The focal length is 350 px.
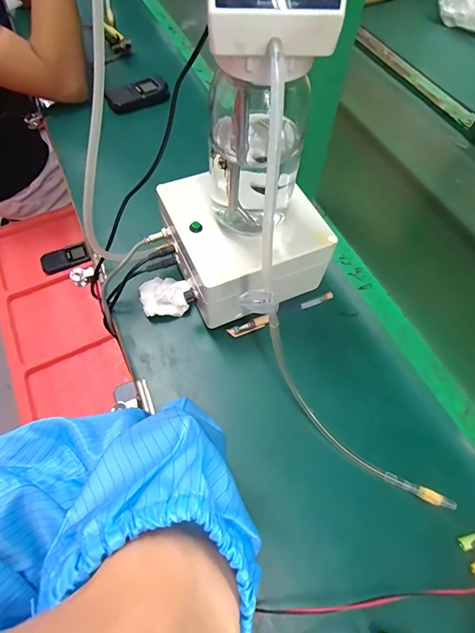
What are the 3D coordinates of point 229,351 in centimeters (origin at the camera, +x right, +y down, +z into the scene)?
(-1.0, 4.2, 43.3)

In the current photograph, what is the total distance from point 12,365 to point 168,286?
1.388ft

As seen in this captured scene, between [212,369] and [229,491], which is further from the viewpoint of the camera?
[212,369]

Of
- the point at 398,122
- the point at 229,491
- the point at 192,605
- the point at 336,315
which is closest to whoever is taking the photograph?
the point at 192,605

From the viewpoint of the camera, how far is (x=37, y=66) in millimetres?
622

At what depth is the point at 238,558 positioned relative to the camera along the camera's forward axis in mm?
127

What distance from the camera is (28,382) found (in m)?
0.65

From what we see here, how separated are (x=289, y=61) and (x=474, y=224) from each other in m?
0.46

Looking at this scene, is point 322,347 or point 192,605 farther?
point 322,347

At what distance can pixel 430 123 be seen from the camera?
664 mm

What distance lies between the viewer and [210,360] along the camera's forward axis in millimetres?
425

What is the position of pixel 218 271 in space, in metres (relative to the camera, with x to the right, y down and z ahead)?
(-0.020, -0.046, 0.367)

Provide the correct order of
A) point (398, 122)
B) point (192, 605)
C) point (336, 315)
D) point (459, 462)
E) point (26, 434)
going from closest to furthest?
point (192, 605) → point (26, 434) → point (459, 462) → point (336, 315) → point (398, 122)

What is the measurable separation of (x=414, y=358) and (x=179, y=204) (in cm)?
33.5

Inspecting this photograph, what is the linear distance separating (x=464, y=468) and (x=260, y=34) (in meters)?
0.43

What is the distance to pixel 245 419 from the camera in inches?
15.88

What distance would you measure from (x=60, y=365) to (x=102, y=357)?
0.264 feet

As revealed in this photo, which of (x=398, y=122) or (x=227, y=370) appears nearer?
(x=227, y=370)

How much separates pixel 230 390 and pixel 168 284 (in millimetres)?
157

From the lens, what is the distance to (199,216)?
1.299ft

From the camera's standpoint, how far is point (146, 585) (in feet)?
0.35

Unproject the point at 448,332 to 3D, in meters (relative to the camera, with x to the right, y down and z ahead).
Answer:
(0.362, 0.028, 0.607)

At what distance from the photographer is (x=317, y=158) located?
1.579 ft
